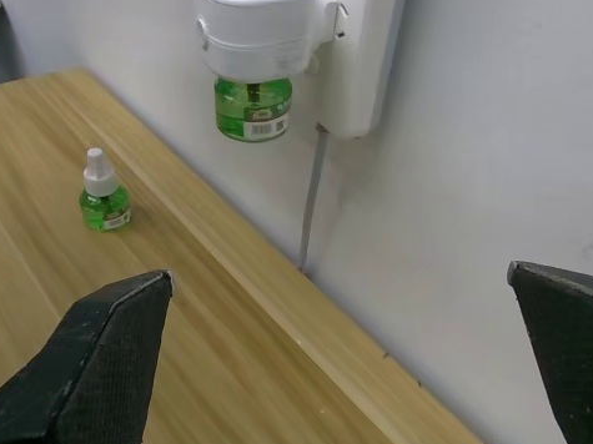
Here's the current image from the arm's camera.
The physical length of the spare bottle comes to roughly 8 cm.
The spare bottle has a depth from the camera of 45 cm.
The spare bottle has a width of 4 cm.
